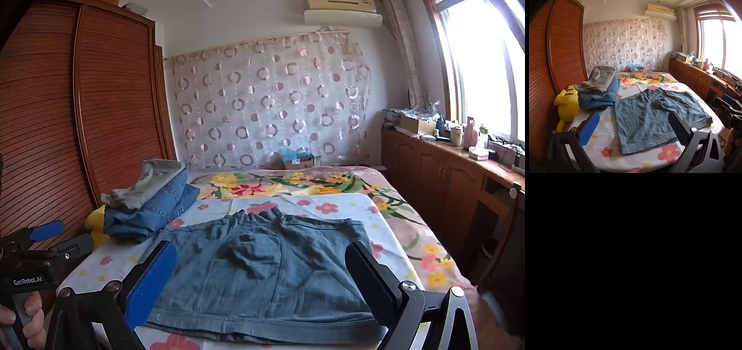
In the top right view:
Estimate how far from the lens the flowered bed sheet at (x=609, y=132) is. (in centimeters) around 24.0 cm
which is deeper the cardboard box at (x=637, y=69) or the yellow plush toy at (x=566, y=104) the cardboard box
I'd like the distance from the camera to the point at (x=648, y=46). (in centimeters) around 192.7 cm
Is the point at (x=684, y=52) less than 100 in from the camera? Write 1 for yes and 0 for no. 1
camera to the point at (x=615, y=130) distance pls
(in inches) around 9.8 in
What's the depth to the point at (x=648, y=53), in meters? around 2.026 m
